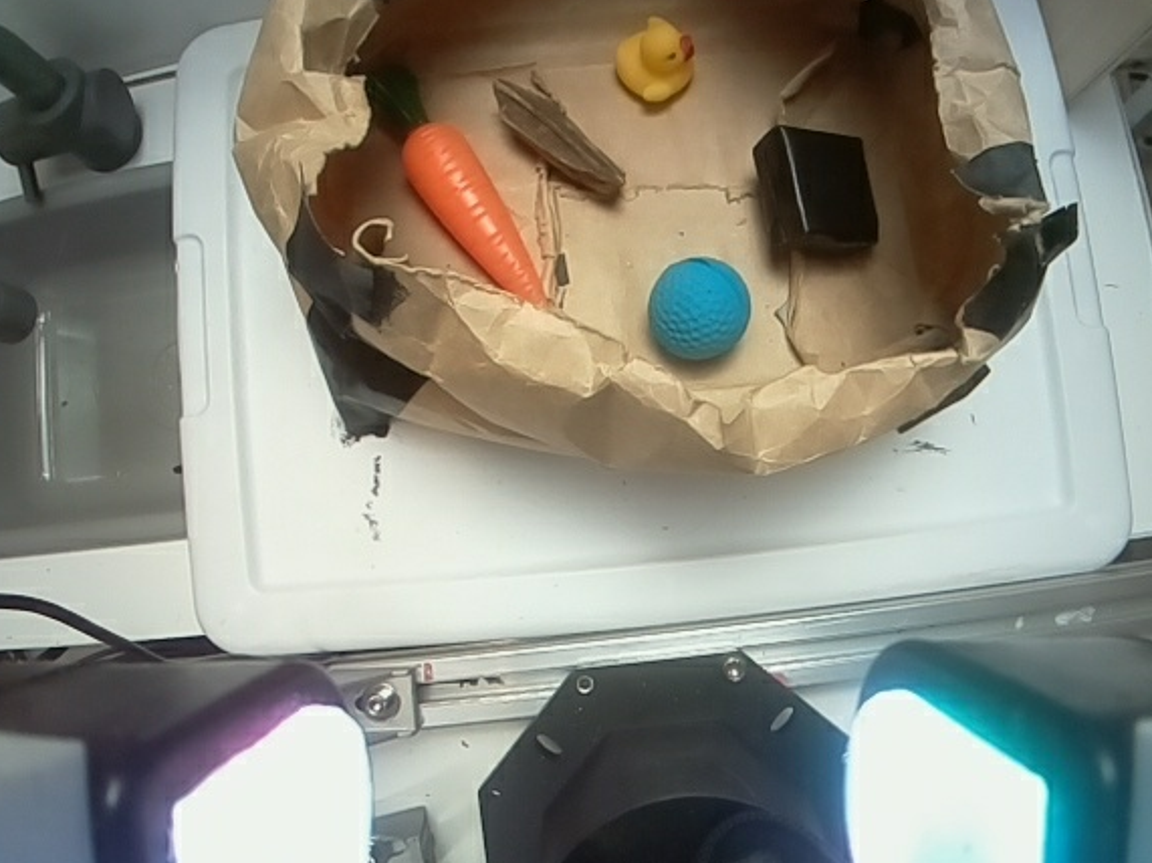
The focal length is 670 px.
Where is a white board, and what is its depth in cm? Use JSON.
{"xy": [638, 537], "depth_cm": 28.2}
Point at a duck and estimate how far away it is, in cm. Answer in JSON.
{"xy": [654, 59], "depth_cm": 27.8}
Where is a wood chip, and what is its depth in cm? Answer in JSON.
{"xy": [557, 136], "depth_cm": 27.8}
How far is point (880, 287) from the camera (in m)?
0.282
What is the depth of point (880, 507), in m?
0.280
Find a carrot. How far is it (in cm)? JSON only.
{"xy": [473, 208], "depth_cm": 27.1}
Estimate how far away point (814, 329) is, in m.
0.284
